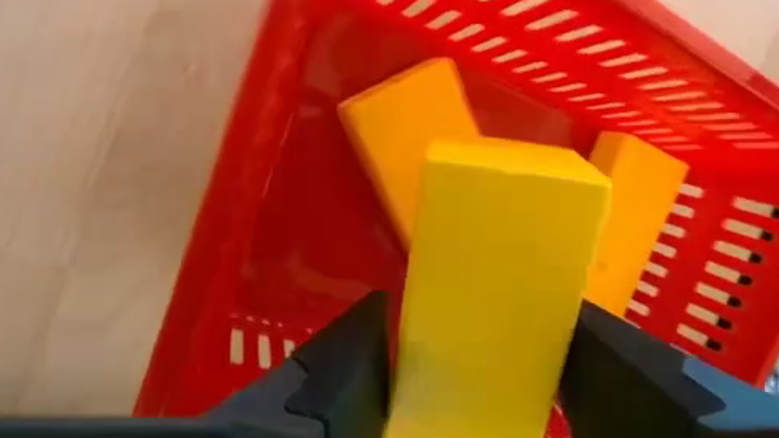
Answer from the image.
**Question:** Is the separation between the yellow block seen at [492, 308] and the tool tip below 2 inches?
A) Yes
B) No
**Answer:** A) Yes

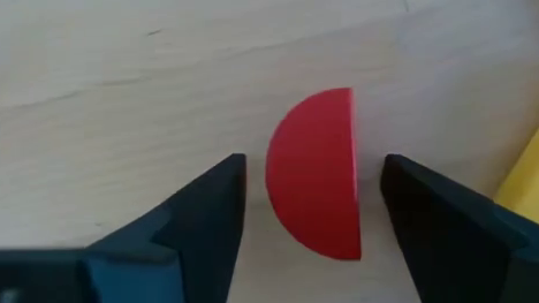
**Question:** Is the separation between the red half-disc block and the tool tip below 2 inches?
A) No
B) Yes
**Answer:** B) Yes

